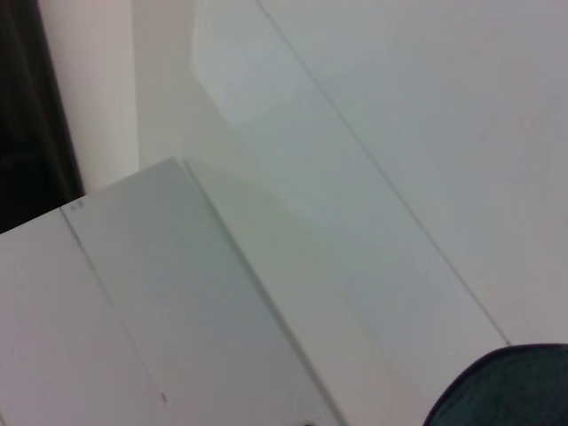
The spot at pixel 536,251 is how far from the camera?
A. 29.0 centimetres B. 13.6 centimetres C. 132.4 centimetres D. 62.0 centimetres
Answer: D
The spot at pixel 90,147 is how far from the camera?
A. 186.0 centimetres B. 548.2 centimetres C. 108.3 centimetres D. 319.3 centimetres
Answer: D
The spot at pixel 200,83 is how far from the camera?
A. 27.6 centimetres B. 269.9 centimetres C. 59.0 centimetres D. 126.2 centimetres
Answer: D
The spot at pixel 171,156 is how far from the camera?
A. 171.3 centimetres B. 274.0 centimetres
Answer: A
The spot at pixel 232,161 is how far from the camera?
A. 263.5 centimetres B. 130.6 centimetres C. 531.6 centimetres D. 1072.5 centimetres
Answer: B
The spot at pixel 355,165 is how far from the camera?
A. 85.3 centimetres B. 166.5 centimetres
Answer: A
